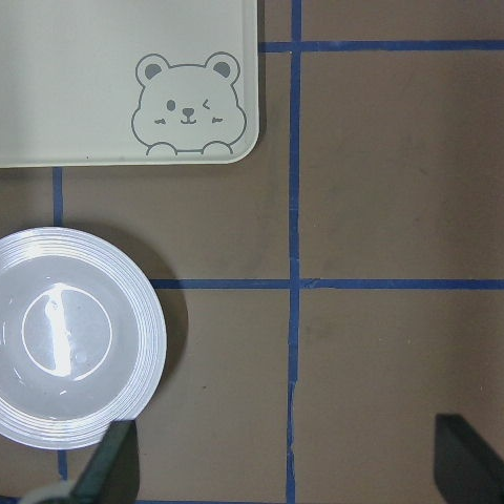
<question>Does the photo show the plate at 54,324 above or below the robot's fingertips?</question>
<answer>above</answer>
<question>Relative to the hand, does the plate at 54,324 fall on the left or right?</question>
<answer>left</answer>
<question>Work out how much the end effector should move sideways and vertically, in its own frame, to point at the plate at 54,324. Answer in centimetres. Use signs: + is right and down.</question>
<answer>-21.3, 5.6</answer>
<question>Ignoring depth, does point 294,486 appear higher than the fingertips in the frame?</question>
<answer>no</answer>
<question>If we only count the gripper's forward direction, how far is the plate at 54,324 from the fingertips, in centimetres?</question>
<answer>34.2</answer>
